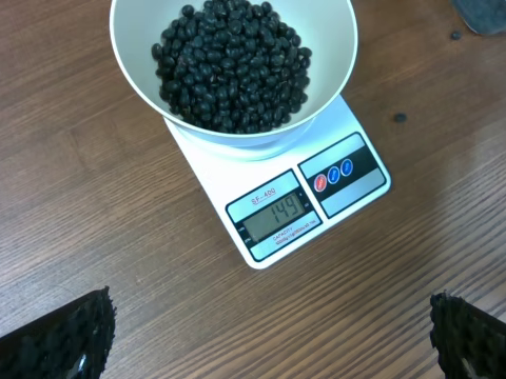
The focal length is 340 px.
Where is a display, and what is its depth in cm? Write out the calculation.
Location: (285, 211)
Edge pixels: (249, 232), (299, 201)
Span in the image = √((299 − 249)² + (232 − 201)²) = 59 px
Actual span ≈ 5.1 cm
Depth = focal length × actual span / span in the image = 340 × 5.1 / 59 = 29.4 cm
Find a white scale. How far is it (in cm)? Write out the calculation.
Location: (287, 187)
Edge pixels: (209, 197), (352, 114)
Span in the image = √((352 − 209)² + (197 − 114)²) = 165 px
Actual span ≈ 15.0 cm
Depth = focal length × actual span / span in the image = 340 × 15.0 / 165 = 30.9 cm
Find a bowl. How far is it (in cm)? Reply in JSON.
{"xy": [323, 20], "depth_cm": 27.4}
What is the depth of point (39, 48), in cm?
31.6
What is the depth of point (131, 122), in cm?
31.3
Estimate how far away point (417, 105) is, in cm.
35.5
